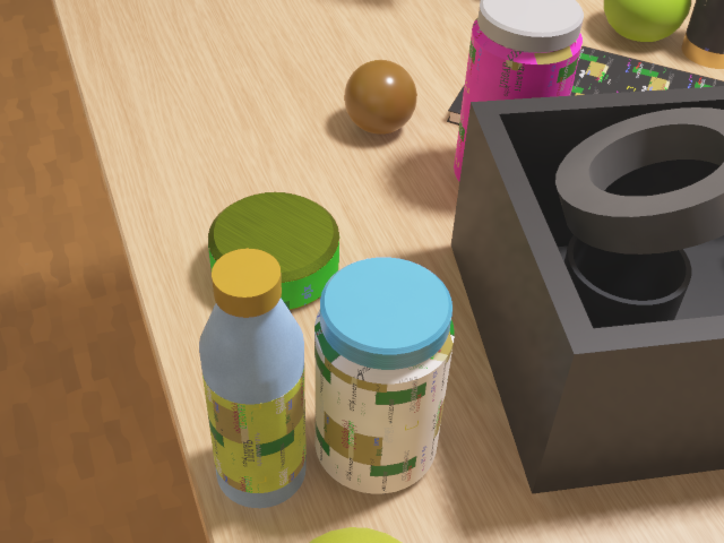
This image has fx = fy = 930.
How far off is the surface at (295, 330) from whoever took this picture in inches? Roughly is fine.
17 inches
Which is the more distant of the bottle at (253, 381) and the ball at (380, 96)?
the ball
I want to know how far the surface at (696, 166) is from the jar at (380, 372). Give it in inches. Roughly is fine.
12 inches
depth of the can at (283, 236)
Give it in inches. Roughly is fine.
24 inches
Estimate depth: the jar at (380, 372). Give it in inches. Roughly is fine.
17 inches
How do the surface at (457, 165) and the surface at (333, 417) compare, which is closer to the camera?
the surface at (333, 417)
